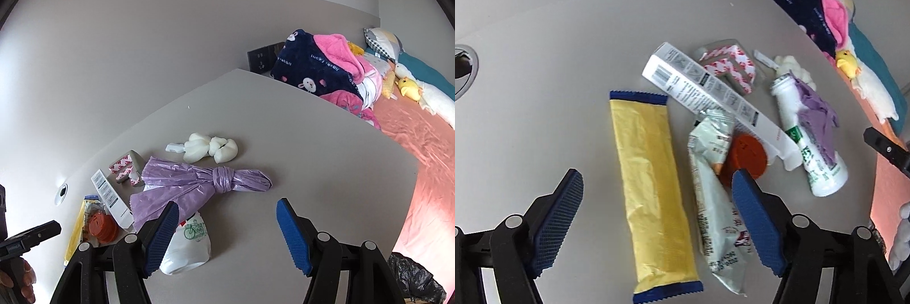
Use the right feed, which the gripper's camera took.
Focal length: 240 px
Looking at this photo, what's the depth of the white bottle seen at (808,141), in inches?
8.1 in from the camera.

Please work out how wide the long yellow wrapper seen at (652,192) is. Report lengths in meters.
0.036 m wide.

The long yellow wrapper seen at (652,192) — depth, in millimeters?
Around 144 mm.

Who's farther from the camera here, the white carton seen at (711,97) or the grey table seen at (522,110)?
The white carton is more distant.

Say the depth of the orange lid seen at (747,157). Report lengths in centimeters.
Close to 16.7 cm.

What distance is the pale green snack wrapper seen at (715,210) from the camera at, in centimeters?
It's 14.0 cm away.

